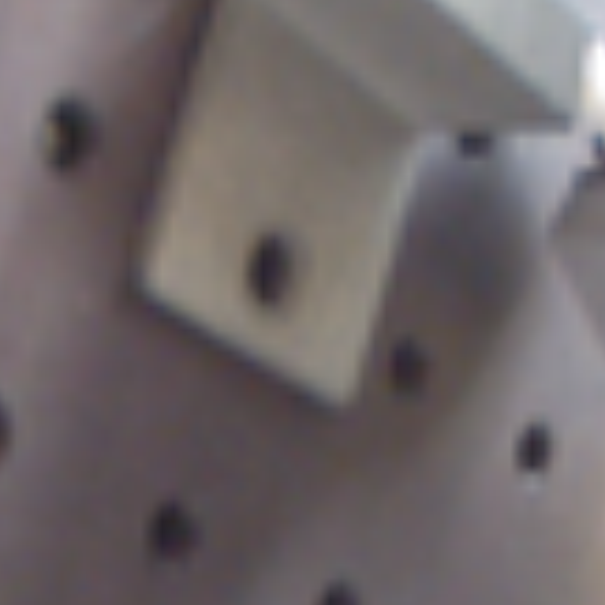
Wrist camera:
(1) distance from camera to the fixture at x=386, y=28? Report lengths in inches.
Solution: About 4.8 inches
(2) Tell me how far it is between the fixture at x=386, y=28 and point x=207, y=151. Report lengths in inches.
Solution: About 0.9 inches
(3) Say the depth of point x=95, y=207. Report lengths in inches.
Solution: About 4.9 inches
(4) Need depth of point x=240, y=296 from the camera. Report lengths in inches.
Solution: About 5.1 inches
